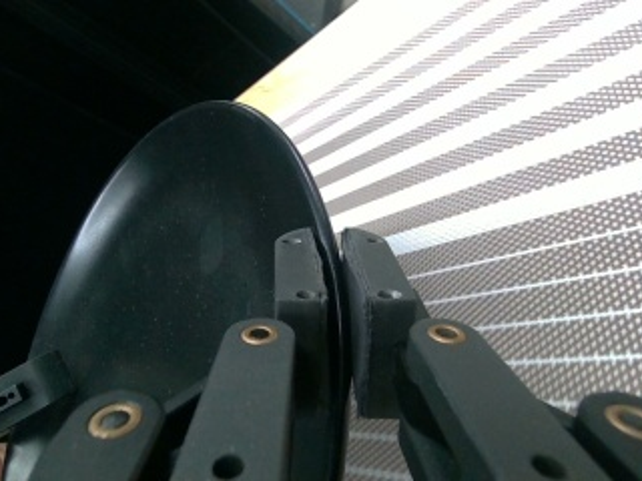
Distance of point (458, 443) from the lens? Reply in plain English. -> The camera depth at point (458, 443) is 5.3cm.
From where this photo was taken, how far away is point (574, 115)? Reply in plain English. -> Relative to the camera, point (574, 115) sits at a depth of 16.7cm.
How far is point (634, 105) from point (458, 443)? Reply in plain English. -> The vector from point (634, 105) to point (458, 443) has a length of 15.2cm.
Tell me which of point (632, 139) and point (404, 377) sits nearer to the lens. Reply in plain English. -> Of point (632, 139) and point (404, 377), the lower depth value goes to point (404, 377).
What's the depth of point (430, 377) in this frame? Reply in plain English. -> The image puts point (430, 377) at a depth of 6.3cm.
What's the distance from my viewpoint to point (634, 105)? Reply in plain English. -> The camera depth at point (634, 105) is 15.4cm.
Any idea how far point (57, 349) is from point (574, 115)? Reply in plain English. -> The distance of point (57, 349) from point (574, 115) is about 25.2cm.
